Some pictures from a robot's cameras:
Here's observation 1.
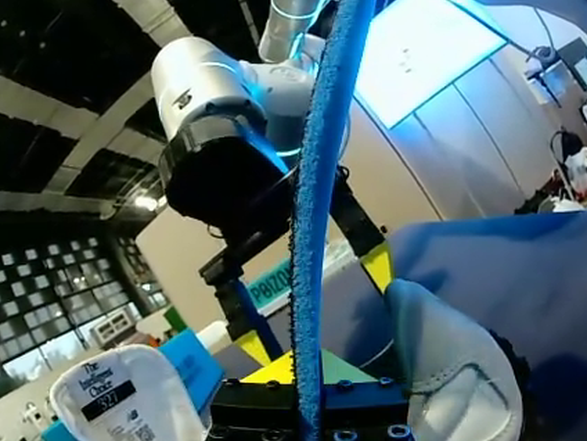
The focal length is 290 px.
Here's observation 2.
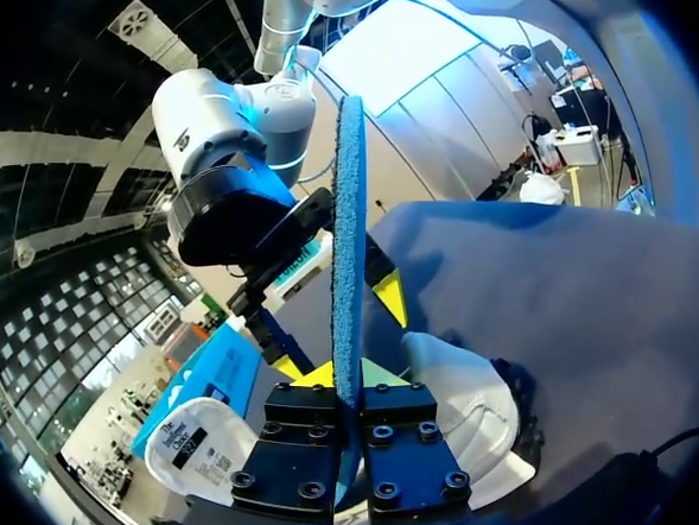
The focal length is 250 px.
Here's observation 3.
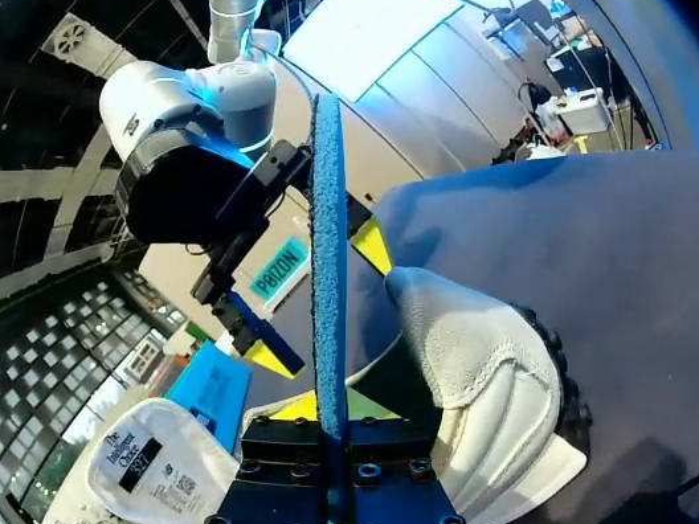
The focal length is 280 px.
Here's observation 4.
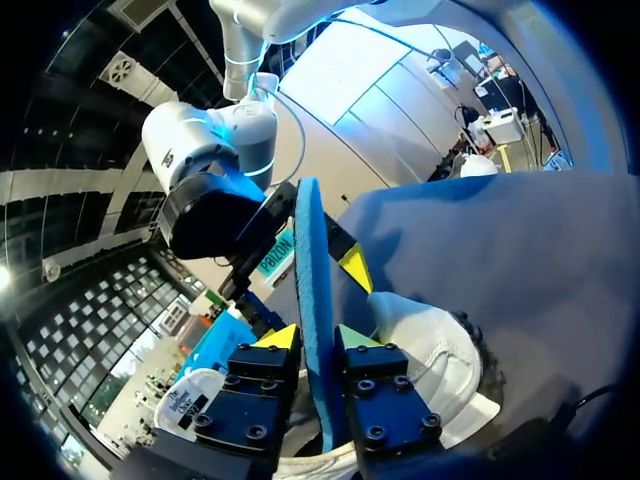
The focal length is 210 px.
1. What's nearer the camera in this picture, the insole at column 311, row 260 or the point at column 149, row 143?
the insole at column 311, row 260
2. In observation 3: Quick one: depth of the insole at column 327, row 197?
7.1 cm
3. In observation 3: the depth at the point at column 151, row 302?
581.3 cm
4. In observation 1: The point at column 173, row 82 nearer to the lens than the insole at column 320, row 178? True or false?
false
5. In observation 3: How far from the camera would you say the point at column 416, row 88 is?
188.0 cm
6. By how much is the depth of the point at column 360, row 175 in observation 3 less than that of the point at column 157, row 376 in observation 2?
254.8 cm
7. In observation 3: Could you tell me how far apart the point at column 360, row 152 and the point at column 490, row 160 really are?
115.6 cm
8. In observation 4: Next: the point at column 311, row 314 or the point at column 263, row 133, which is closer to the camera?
the point at column 311, row 314
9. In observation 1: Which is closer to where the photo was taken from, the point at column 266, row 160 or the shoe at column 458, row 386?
the shoe at column 458, row 386
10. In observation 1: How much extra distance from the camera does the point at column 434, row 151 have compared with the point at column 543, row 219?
169.3 cm
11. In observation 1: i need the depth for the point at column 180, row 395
13.3 cm
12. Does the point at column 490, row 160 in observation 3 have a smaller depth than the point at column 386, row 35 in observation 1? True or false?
false
